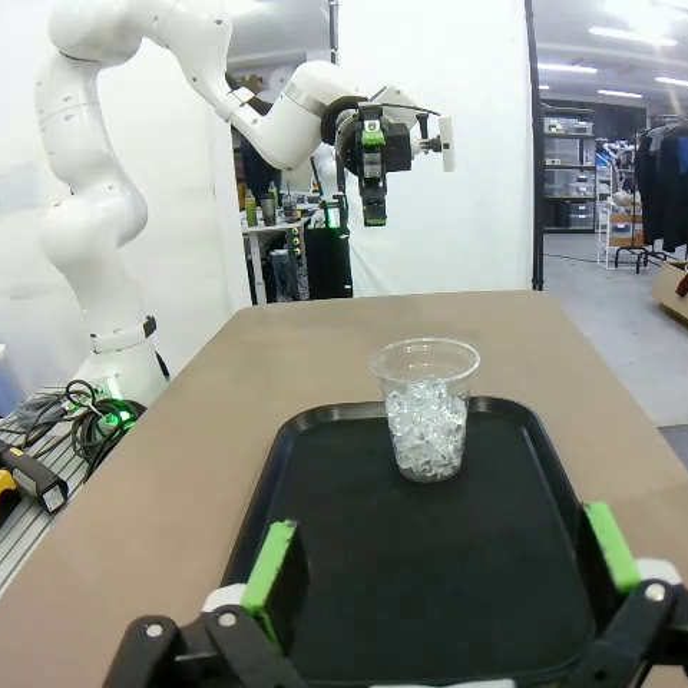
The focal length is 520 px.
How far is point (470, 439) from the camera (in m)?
0.475
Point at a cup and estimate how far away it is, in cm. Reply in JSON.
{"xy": [426, 423], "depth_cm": 39.9}
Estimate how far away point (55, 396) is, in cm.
94.8
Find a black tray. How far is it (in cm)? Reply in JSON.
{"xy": [446, 581], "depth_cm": 32.2}
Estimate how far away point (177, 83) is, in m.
1.583
